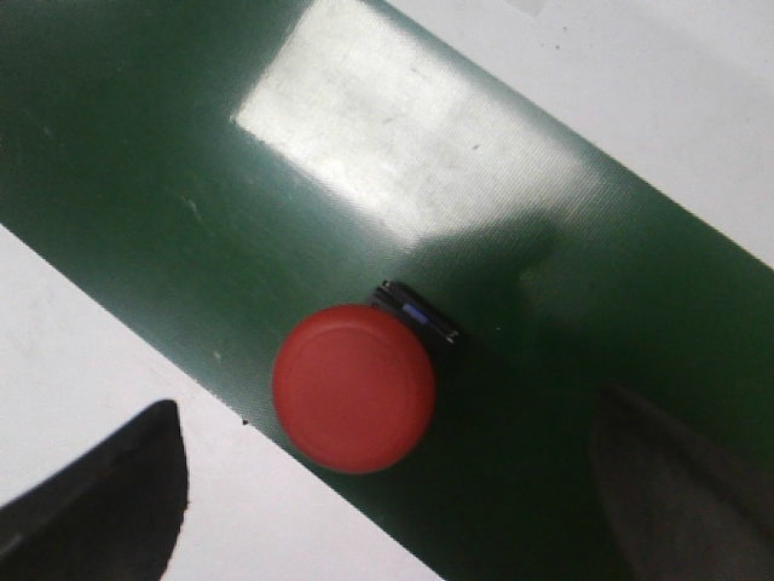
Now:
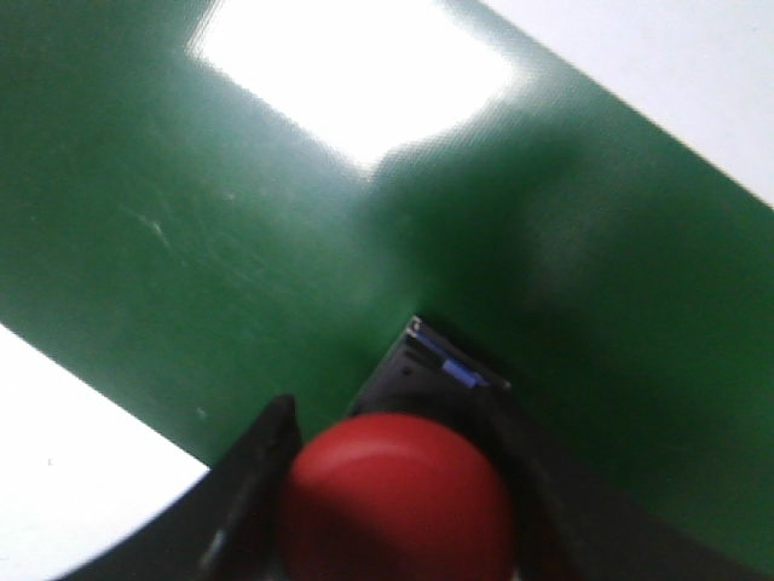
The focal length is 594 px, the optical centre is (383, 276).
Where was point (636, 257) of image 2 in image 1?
[651, 296]
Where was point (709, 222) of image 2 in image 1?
[711, 269]
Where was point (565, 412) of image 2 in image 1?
[591, 425]
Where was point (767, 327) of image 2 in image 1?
[762, 359]
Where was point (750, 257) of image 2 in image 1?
[746, 299]
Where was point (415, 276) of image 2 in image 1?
[467, 305]
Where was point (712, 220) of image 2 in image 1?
[714, 268]
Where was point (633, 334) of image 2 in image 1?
[649, 361]
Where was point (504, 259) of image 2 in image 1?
[542, 294]
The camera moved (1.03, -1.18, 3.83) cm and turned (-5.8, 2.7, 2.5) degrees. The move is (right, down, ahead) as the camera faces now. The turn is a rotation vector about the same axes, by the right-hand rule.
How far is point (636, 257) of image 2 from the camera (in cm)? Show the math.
Same point in image 1: (651, 296)
Lens distortion: small
Corrected for the turn = (651, 296) rotated by (5.8, -2.7, -2.5) degrees = (618, 225)
Shift in y = 225 - 257 = -32 px
Pixels from centre = 225 - 276 = -51 px
Depth = (focal length * move down - pixels from centre * move ahead) / shift = (594 * (-1.18) - (-51) * 3.83) / (-32) = (-700.92 - (-195.33)) / (-32) = -505.59 / (-32) = 15.8 cm
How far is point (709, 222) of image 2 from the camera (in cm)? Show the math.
Same point in image 1: (711, 269)
Lens distortion: small
Corrected for the turn = (711, 269) rotated by (5.8, -2.7, -2.5) degrees = (676, 196)
Shift in x = 676 - 709 = -33 px
Pixels from centre = 676 - 383 = 293 px
Depth = (focal length * move right - pixels from centre * move ahead) / shift = (594 * 1.03 - 293 * 3.83) / (-33) = (611.82 - 1122.19) / (-33) = -510.37 / (-33) = 15.5 cm
